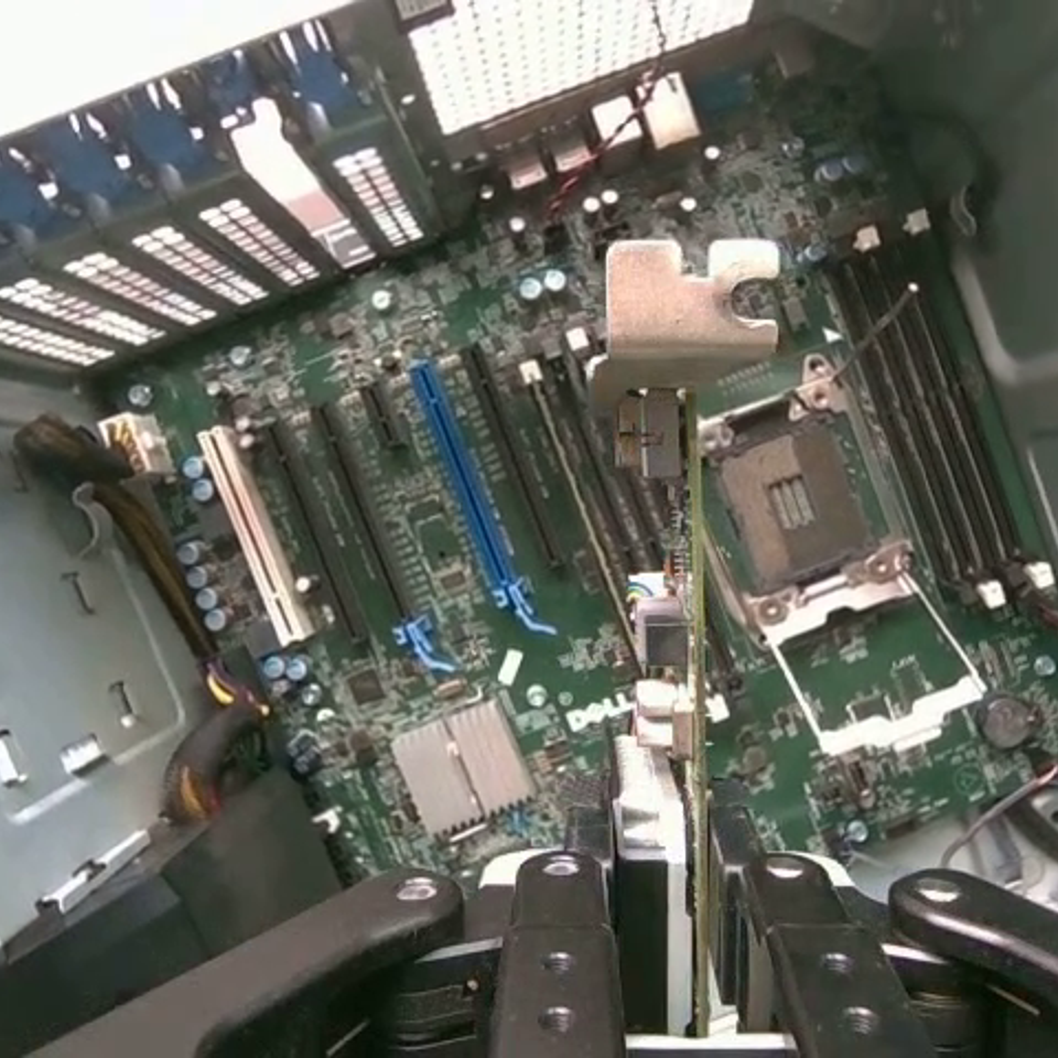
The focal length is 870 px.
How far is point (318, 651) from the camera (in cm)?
33.9
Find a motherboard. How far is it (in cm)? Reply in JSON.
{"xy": [415, 527], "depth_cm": 33.8}
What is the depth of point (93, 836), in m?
0.242
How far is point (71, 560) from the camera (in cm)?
28.1
